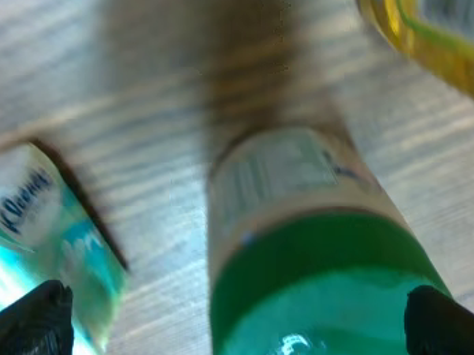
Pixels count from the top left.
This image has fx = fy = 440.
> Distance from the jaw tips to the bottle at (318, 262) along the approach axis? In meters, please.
Still 0.013 m.
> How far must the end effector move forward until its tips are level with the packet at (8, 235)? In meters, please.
Around 0.034 m forward.
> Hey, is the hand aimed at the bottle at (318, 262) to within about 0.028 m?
yes
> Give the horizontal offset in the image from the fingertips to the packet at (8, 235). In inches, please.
Looks like 2.8 in left.
